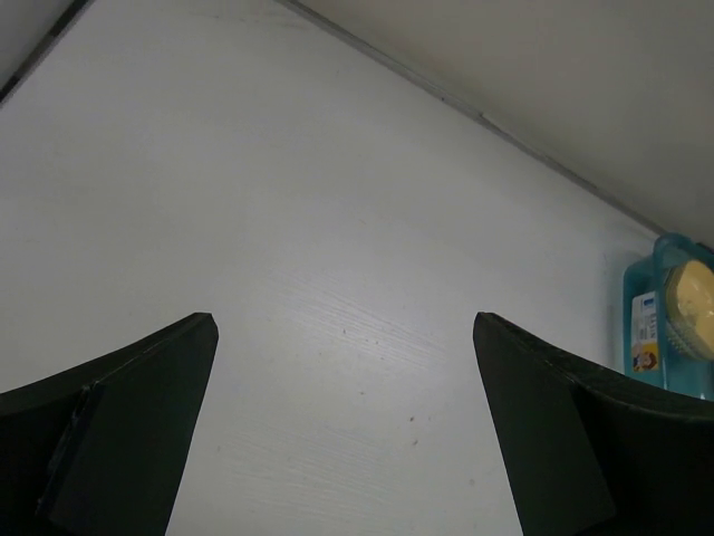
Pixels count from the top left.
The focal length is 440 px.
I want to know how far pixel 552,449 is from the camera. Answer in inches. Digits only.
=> 3.6
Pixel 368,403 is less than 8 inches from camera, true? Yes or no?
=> No
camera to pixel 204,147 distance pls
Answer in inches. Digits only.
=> 19.9
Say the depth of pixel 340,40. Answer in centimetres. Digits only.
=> 64.5
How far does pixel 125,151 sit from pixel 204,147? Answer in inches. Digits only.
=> 3.3
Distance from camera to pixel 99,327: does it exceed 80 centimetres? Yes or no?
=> No
